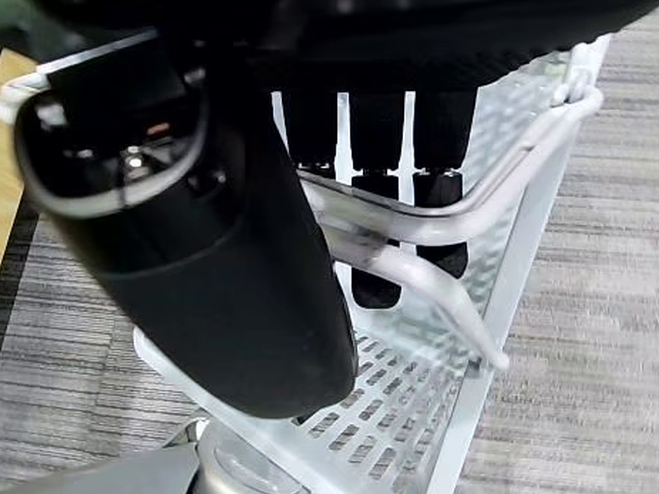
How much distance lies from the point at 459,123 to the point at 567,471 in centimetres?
59.0

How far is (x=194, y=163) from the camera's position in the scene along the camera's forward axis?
5.6cm

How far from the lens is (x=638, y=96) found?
2.157 ft

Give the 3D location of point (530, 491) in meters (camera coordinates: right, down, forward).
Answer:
(0.249, 0.302, 0.538)

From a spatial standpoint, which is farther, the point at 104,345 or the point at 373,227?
the point at 104,345

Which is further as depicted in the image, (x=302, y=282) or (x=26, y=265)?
(x=26, y=265)

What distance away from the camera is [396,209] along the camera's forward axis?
0.111m

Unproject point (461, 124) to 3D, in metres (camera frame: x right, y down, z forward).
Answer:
(0.036, -0.033, 0.112)

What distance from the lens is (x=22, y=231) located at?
716mm

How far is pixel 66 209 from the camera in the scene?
2.25 inches

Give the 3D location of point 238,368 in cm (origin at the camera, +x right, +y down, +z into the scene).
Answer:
(-1.8, 2.3, 8.5)

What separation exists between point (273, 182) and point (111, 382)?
0.684 meters

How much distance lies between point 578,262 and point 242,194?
65.5 centimetres

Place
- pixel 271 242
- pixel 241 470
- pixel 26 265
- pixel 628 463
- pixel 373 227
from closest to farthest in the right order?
pixel 271 242 → pixel 373 227 → pixel 241 470 → pixel 628 463 → pixel 26 265

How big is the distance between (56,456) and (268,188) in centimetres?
73.3

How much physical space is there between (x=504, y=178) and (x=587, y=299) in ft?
1.829

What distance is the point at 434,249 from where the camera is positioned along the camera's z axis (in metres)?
0.121

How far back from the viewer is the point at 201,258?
64mm

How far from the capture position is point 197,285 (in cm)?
6.8

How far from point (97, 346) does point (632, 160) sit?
854 millimetres

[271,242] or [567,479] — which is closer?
[271,242]

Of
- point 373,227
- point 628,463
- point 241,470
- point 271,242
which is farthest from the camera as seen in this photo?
point 628,463

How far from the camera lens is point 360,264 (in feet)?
0.382
